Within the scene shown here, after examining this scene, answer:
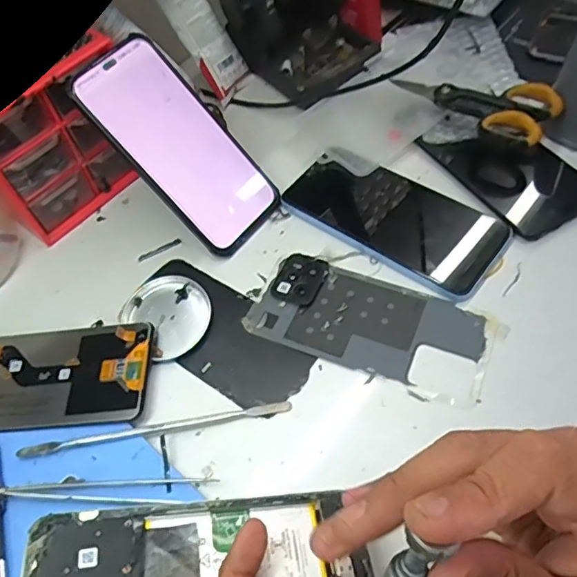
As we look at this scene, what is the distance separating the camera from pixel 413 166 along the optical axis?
0.454 m

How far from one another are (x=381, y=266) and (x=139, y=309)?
0.594 feet

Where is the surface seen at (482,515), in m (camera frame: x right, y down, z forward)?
(0.060, 0.071, 0.169)

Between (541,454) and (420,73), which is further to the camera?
(420,73)

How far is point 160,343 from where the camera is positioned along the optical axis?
1.257ft

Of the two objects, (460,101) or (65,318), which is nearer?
(65,318)

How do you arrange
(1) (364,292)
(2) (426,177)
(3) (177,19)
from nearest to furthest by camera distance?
(1) (364,292) → (2) (426,177) → (3) (177,19)

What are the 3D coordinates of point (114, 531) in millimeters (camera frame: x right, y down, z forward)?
(-84, 118, 263)

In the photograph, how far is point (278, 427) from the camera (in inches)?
13.43

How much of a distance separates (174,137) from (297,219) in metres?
0.114

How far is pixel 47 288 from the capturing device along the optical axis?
16.56 inches

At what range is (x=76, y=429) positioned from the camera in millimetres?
343

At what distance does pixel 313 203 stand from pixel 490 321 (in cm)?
34.5

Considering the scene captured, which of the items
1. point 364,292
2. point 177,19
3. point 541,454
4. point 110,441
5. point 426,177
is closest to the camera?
point 541,454

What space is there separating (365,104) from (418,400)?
282mm

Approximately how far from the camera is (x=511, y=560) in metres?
0.200

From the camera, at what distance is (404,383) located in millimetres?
349

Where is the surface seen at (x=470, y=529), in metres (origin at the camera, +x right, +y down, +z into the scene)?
(0.056, 0.074, 0.167)

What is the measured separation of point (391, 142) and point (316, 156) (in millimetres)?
65

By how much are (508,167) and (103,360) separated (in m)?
0.355

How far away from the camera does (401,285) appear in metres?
0.390

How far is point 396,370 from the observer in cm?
35.3

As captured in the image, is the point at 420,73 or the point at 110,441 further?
the point at 420,73
